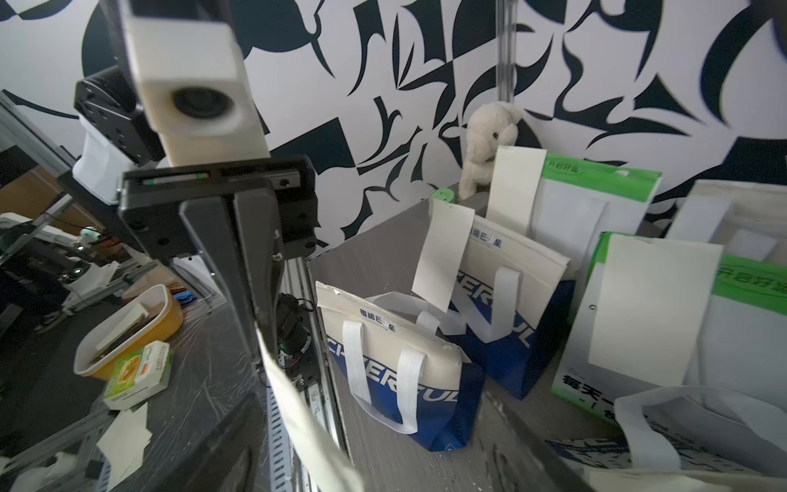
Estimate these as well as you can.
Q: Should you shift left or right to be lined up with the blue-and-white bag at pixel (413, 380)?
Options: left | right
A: right
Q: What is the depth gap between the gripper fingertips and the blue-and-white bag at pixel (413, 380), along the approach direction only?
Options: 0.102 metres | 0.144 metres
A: 0.144 metres
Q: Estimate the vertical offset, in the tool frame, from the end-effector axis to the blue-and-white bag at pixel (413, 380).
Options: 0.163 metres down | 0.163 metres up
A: 0.163 metres down
